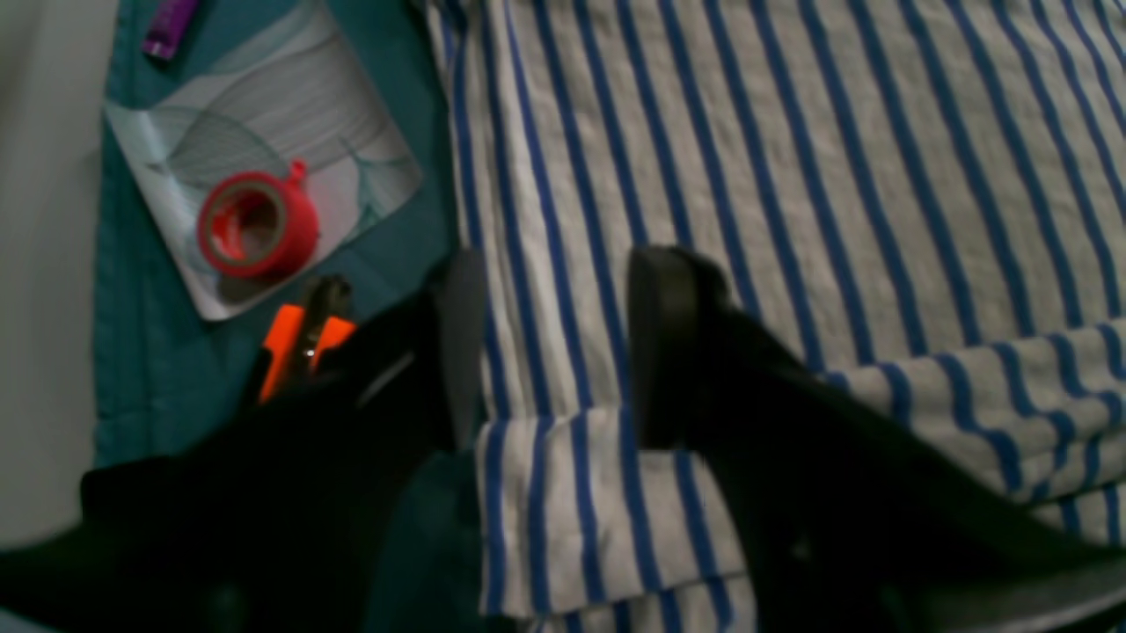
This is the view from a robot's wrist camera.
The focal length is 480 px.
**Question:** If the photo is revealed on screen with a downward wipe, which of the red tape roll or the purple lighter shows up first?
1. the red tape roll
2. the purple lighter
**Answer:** 2. the purple lighter

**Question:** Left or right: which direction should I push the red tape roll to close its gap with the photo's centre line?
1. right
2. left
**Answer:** 1. right

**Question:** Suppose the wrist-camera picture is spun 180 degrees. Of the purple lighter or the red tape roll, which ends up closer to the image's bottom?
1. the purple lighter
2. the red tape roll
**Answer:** 1. the purple lighter

